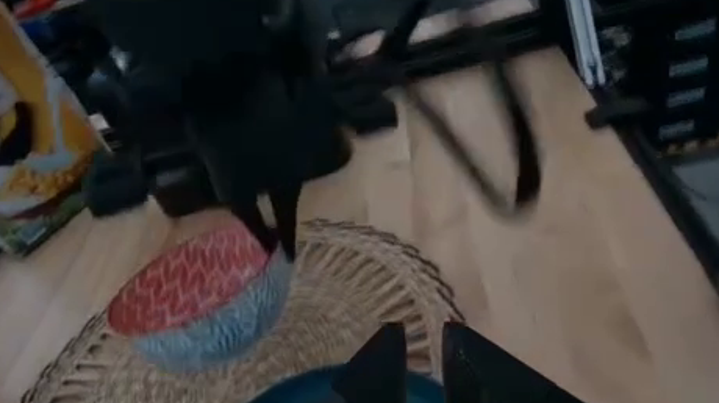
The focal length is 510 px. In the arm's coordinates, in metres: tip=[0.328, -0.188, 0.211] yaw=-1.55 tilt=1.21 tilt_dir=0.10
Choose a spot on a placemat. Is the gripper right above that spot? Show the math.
Placemat: at (102, 395)
Going straight down, the gripper lands: below the image
Error right in the image ≈ -0.292 m
Error up in the image ≈ 0.169 m
Image right, in the arm's axes = (cos(yaw), sin(yaw)) = (cos(-1.55), sin(-1.55)) = (0.021, -1.000)
Image up, in the arm's axes = (-sin(yaw), cos(yaw)) = (1.000, 0.021)
Move = error right × image right + error up × image up = -0.292 × (0.021, -1.000) + 0.169 × (1.000, 0.021) = (0.163, 0.296) m
New position = tip + move = (0.328, -0.188) + (0.163, 0.296) = (0.491, 0.108) m
Distance to move = √(0.163² + 0.296²) = 0.338 m
Lined up (within 0.02 m)? 0.338 ≥ 0.02, so no
